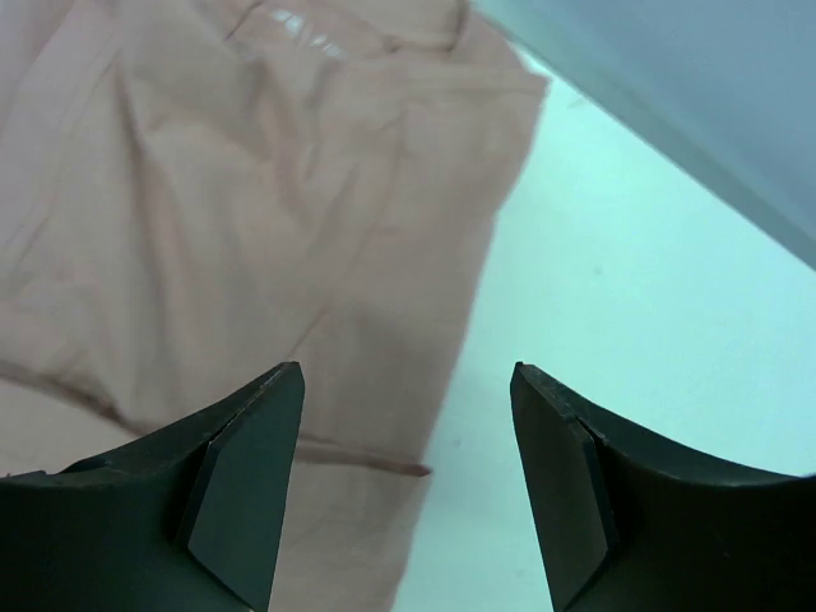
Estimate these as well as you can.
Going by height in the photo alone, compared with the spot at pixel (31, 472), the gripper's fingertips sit higher.
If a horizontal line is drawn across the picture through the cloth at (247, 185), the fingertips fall below it.
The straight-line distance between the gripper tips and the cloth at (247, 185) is 14 centimeters.
